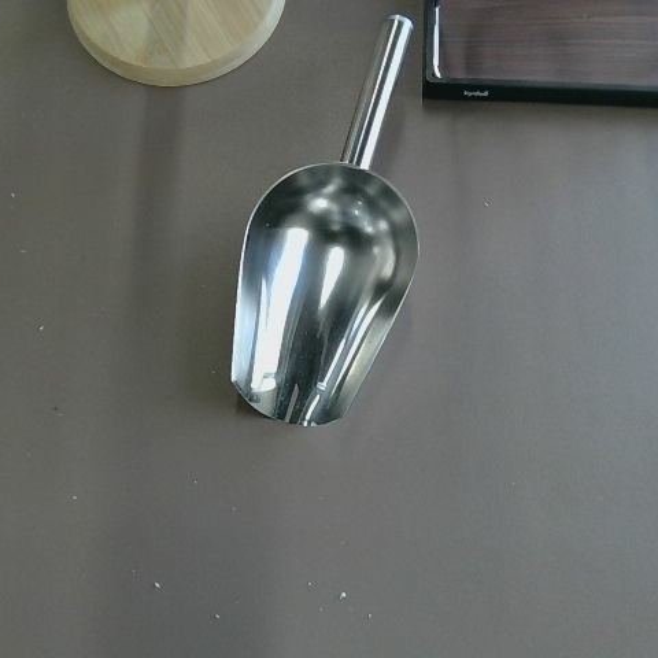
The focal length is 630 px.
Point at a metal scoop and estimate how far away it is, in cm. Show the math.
Position in the image: (329, 246)
Opposite edges: (263, 196), (418, 240)
Size in the image = √((418 − 263)² + (240 − 196)²) = 161 px
True size ≈ 8.9 cm
Depth = focal length × true size / size in the image = 630 × 8.9 / 161 = 34.8 cm
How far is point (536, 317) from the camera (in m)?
0.381
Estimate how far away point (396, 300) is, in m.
0.351
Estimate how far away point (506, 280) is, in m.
0.386
